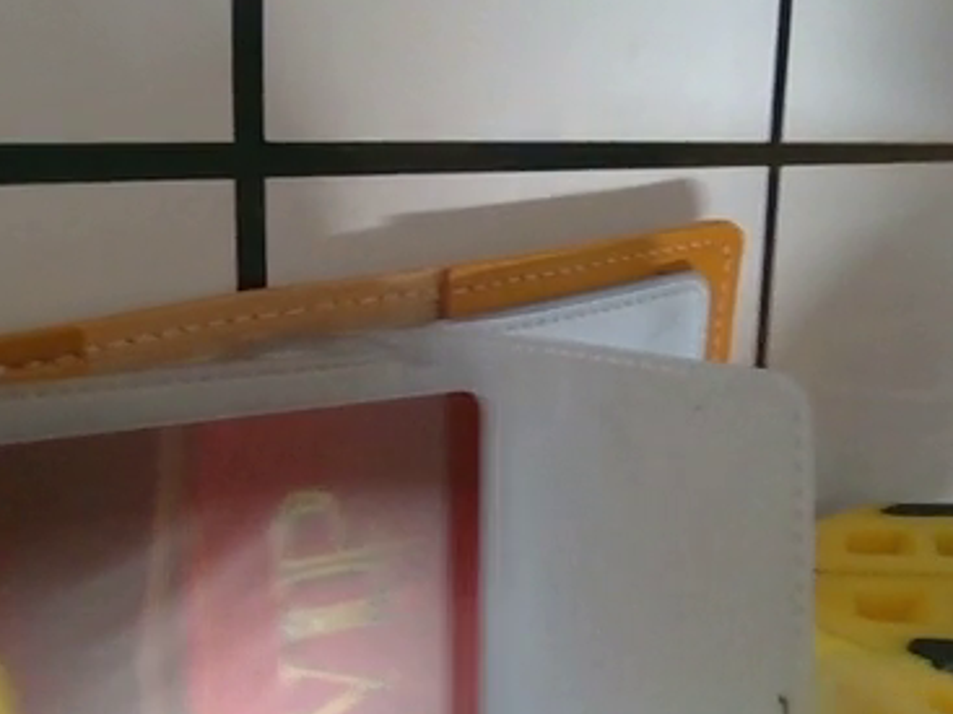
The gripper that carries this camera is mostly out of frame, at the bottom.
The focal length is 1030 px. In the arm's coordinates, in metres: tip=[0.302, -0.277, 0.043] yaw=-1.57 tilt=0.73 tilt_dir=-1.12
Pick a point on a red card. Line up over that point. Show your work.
Red card: at (224, 608)
Where the gripper would land: (283, 624)
Offset right in the image ~ -0.006 m
Offset up in the image ~ 0.003 m
Image right, in the arm's axes = (cos(yaw), sin(yaw)) = (cos(-1.57), sin(-1.57)) = (0.001, -1.000)
Image up, in the arm's axes = (-sin(yaw), cos(yaw)) = (1.000, 0.001)
Move = offset right * image right + offset up * image up = -0.006 * (0.001, -1.000) + 0.003 * (1.000, 0.001) = (0.003, 0.006) m
New position = tip + move = (0.302, -0.277) + (0.003, 0.006) = (0.305, -0.271) m
Length of the move = sqrt(0.003**2 + 0.006**2) = 0.007 m
Lined up to begin with (within 0.02 m)? 0.007 < 0.02, so yes
